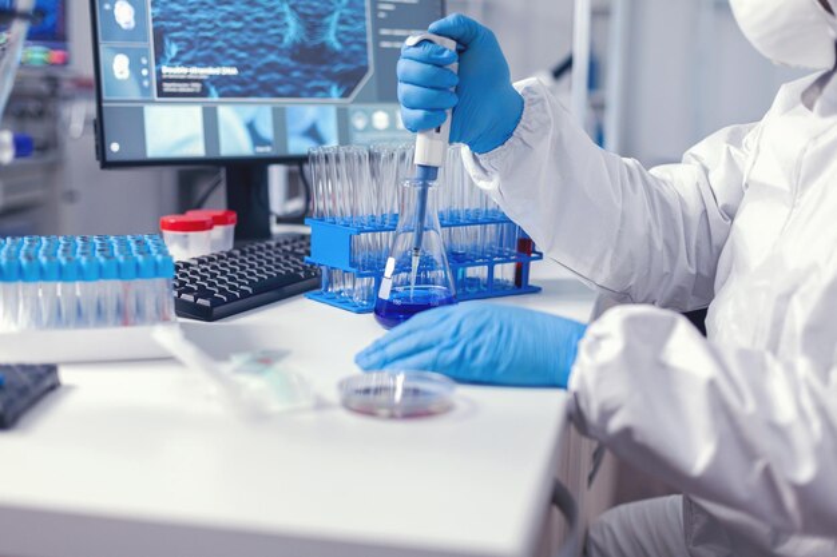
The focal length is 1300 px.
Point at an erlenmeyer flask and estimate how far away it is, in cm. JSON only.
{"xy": [415, 261], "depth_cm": 126.2}
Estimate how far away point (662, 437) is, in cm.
100.5
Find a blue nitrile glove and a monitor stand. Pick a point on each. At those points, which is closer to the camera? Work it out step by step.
Blue nitrile glove: at (480, 346), depth ≈ 107.3 cm
Monitor stand: at (249, 201), depth ≈ 175.9 cm
Compare the depths: 107.3 < 175.9
Closer to the camera: blue nitrile glove
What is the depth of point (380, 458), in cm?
92.8
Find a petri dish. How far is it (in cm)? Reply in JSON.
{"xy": [397, 394], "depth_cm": 102.4}
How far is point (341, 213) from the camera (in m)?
1.36
